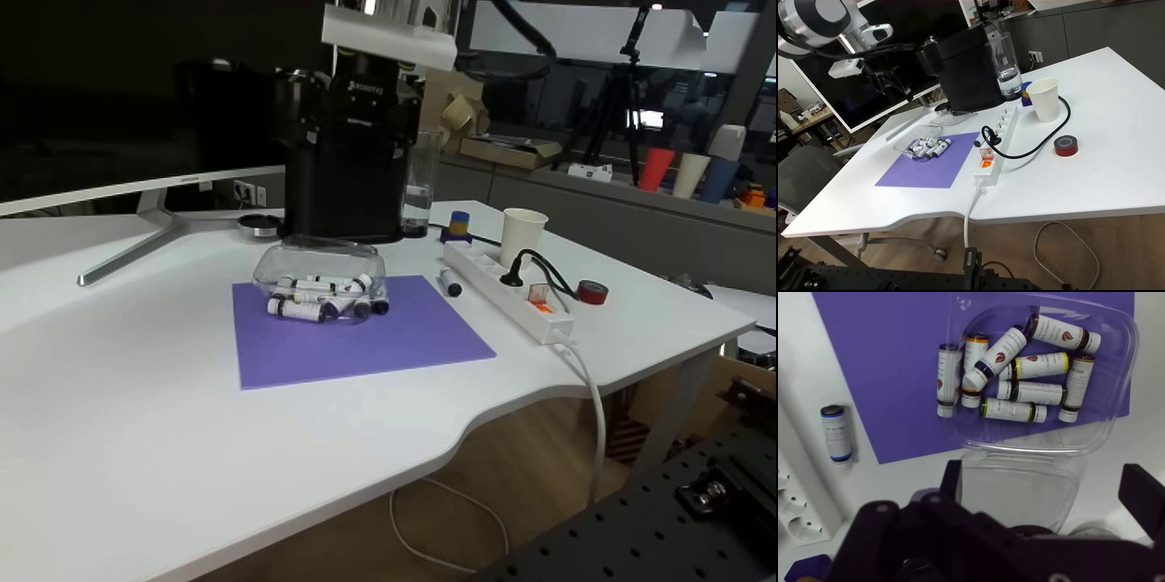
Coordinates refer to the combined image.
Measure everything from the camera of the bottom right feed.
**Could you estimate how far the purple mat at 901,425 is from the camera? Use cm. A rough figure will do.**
About 36cm from the camera.

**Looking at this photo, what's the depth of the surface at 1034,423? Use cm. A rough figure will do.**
It's about 36cm away.

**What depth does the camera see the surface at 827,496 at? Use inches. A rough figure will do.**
Maybe 16in.

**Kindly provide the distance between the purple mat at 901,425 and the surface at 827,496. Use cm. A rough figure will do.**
Best guess: 14cm.

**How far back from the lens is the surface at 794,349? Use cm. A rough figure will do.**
That's 32cm.

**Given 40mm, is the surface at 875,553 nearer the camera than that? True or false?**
False.

